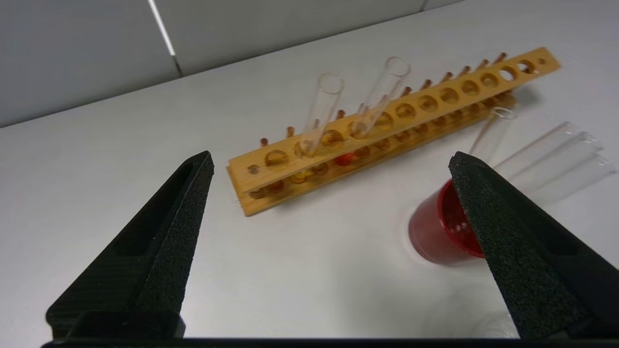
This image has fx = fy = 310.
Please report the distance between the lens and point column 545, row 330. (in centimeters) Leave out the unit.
7.4
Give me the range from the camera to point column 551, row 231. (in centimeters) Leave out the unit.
8.2
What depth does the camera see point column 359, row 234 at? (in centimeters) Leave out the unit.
36.1
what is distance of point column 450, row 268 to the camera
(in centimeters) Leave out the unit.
35.4
